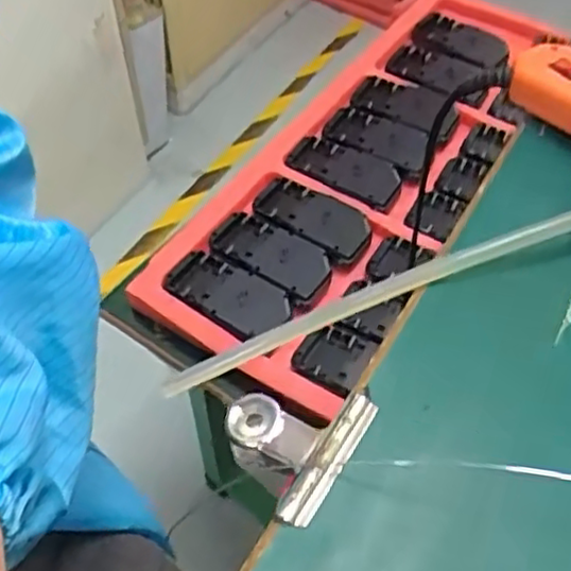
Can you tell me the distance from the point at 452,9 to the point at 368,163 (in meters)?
0.320

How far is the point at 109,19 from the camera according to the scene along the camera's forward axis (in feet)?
3.623

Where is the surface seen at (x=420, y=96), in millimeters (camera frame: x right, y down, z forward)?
(147, -206, 794)

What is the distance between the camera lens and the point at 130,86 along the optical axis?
122.5cm

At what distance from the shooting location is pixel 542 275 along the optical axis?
0.948 ft

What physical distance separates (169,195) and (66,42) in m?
0.362

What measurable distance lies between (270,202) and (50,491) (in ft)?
1.506

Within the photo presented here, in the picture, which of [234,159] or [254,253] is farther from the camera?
[234,159]

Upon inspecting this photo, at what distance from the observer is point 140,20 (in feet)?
4.051

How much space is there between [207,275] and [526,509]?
464 millimetres

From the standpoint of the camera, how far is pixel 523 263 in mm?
286

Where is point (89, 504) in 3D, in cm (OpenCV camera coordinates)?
(-10.1, 11.3, 37.8)

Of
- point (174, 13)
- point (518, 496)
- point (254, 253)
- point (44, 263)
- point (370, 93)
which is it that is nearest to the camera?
point (518, 496)

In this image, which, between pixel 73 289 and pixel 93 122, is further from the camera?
pixel 93 122

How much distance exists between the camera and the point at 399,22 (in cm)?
151.9

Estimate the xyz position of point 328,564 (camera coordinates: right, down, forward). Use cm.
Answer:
(1.3, 8.5, 22.1)

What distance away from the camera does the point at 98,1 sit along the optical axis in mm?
1066

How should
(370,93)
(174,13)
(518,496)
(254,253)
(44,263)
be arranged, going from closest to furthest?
1. (518,496)
2. (44,263)
3. (254,253)
4. (370,93)
5. (174,13)

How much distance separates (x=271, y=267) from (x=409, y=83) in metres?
0.299

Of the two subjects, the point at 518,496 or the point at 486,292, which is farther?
the point at 486,292

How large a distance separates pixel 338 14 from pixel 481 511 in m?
1.691

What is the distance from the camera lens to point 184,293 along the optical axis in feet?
2.097

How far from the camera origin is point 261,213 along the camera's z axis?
68.1 cm
